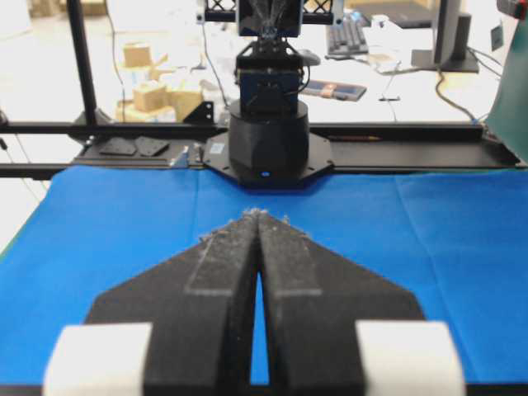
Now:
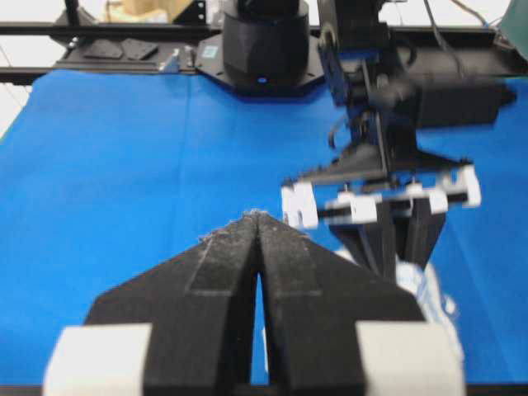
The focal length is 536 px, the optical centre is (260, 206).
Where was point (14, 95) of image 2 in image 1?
[32, 190]
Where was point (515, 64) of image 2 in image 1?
[502, 157]
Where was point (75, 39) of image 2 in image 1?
[91, 137]
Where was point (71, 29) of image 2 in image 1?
[88, 128]
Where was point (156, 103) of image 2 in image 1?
[166, 196]
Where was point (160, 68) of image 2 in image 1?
[171, 163]
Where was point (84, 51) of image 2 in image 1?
[100, 148]
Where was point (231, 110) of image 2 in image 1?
[236, 202]
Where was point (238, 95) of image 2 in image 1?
[243, 188]
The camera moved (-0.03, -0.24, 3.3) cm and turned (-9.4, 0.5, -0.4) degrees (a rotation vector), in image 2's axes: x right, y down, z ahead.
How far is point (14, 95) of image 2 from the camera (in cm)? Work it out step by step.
Match in image 1: (32, 190)
Lens distortion: small
Without the rotation = (32, 190) rotated by (9.4, -0.5, 0.4) degrees = (22, 99)
Disparity in x = 22 - 14 = 8 px, too small to triangulate
Estimated depth: about 79.3 cm
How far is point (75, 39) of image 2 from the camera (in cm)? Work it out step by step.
Match in image 1: (91, 137)
Lens distortion: small
Without the rotation = (91, 137) rotated by (9.4, -0.5, 0.4) degrees = (80, 43)
Disparity in x = 80 - 75 = 5 px, too small to triangulate
Estimated depth: about 86.5 cm
